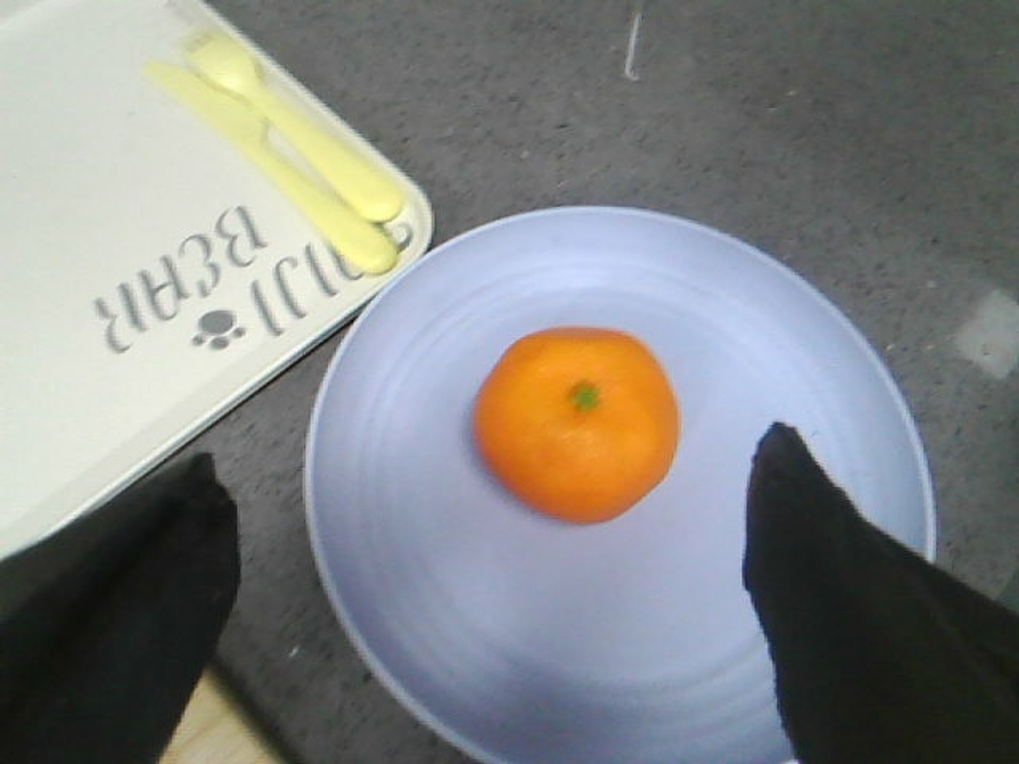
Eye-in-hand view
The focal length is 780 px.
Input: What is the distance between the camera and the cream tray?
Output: 0.355 meters.
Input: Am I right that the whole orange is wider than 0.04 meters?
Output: Yes.
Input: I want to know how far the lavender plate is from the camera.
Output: 0.287 meters.
